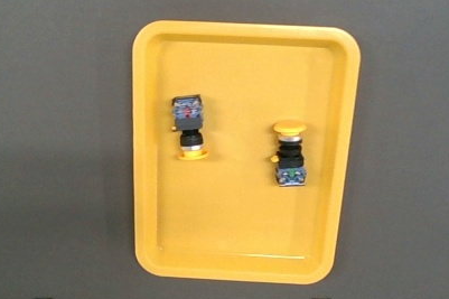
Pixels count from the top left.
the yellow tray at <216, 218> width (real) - 26.1 cm
